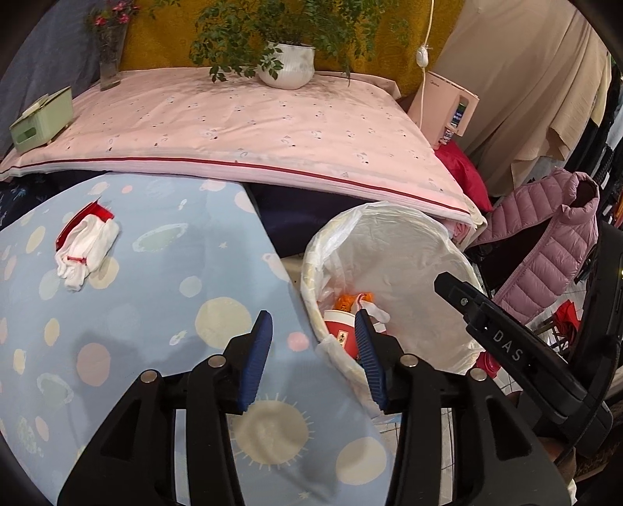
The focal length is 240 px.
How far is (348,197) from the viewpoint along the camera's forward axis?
370 millimetres

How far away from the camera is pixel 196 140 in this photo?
0.305 metres

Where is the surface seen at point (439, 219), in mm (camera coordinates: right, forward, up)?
(231, 391, 60)

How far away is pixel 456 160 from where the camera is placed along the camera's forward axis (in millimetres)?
648

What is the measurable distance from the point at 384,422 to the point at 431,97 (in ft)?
2.556

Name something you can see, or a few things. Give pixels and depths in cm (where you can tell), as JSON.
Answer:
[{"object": "hanging mauve quilted jacket", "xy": [545, 257]}, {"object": "pale green box", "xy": [41, 119]}, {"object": "pink-covered table", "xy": [241, 129], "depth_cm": 35.3}, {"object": "white potted plant", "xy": [290, 64], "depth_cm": 47.8}]

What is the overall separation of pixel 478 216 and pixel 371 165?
0.441 m

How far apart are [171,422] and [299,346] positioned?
15.5 centimetres

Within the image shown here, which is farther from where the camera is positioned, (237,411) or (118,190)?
(118,190)

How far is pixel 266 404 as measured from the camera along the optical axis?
16.7 centimetres

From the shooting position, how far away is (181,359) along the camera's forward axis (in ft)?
0.565

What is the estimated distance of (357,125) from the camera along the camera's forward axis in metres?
0.467

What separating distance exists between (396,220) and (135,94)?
0.772m

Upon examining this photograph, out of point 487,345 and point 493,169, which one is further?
point 493,169

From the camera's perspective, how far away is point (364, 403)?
191 mm

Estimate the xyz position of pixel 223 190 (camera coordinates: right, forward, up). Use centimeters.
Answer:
(-12.3, 30.7, 8.6)

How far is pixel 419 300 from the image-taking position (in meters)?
0.382

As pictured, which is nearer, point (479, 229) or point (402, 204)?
point (402, 204)
